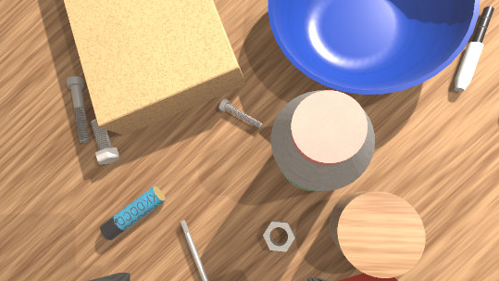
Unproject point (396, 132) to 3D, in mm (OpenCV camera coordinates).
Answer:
(106, -6, 221)

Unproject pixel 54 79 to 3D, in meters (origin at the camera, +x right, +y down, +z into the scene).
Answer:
(-0.171, -0.053, 0.269)

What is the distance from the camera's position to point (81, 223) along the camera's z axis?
244mm

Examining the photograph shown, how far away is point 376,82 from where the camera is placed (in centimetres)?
21.3

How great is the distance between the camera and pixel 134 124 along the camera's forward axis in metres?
0.24

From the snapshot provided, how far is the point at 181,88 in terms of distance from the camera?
0.695 ft

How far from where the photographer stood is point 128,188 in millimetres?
243

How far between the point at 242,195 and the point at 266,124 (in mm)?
57

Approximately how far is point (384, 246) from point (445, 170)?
0.08m

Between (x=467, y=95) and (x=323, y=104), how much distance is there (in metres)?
0.16

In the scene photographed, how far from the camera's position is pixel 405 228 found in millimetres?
172

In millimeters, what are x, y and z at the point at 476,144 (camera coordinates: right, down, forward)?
(157, 3, 212)

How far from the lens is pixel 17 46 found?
0.28 meters

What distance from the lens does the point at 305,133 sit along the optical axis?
12.5 cm

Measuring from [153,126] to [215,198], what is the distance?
78 mm

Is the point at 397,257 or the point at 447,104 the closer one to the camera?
the point at 397,257

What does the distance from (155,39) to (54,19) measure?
0.13 meters

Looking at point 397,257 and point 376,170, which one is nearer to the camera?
point 397,257

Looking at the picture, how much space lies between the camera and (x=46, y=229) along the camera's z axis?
24.7 cm

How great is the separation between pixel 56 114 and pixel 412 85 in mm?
277
